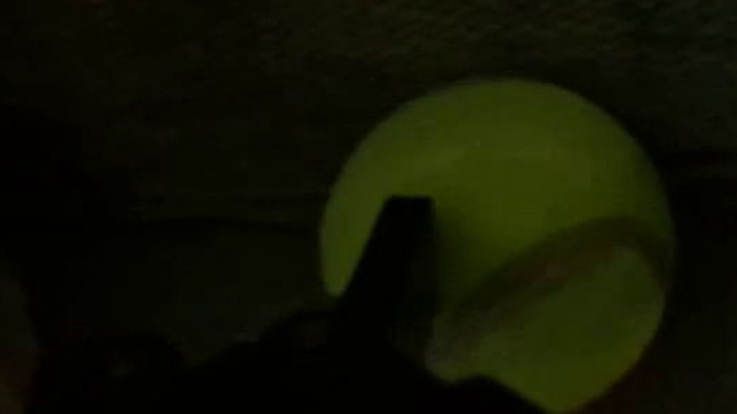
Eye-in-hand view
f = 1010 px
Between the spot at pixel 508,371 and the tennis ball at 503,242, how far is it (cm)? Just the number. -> 2.2
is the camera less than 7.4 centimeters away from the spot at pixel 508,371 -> Nope.
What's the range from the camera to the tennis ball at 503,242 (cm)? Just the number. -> 15.6
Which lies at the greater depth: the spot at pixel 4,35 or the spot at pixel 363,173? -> spot at pixel 4,35
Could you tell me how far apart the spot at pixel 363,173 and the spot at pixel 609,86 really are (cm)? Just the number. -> 4.5
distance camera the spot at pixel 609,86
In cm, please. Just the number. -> 17.1
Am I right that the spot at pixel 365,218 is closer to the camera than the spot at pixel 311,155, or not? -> Yep.
